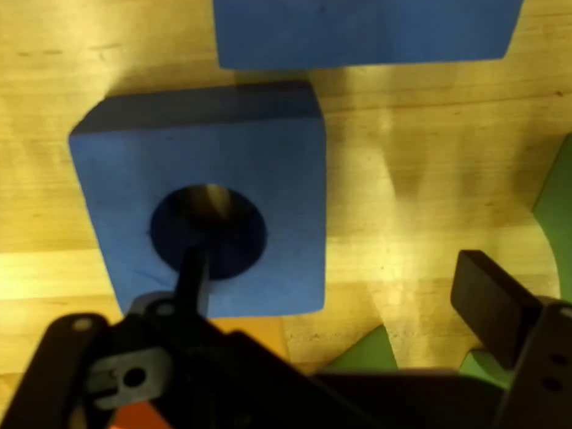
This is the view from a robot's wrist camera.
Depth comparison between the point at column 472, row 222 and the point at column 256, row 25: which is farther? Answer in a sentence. Of the pair the point at column 472, row 222 and the point at column 256, row 25, the one farther out is the point at column 472, row 222.
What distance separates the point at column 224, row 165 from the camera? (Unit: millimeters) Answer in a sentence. The point at column 224, row 165 has a depth from the camera of 137 millimetres.
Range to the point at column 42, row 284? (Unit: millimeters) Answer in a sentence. In this image, the depth of the point at column 42, row 284 is roughly 198 millimetres.
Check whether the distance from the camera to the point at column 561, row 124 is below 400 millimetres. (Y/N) Y.
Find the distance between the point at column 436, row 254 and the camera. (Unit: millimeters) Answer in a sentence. Looking through the camera, the point at column 436, row 254 is about 199 millimetres away.
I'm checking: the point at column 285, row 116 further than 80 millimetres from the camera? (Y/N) Y.
